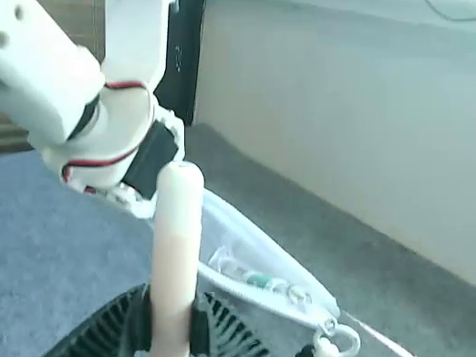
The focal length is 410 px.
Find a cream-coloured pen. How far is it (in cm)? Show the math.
Position in the image: (174, 247)
Endpoints: (150, 298), (193, 302)
Size in the image = √((193 - 150)² + (302 - 298)²) = 43 px
Physical size ≈ 1.2 cm
Depth = focal length · physical size / size in the image = 410 · 1.2 / 43 = 11.4 cm
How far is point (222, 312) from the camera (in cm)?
11.2
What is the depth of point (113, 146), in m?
0.17
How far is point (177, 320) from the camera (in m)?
0.12
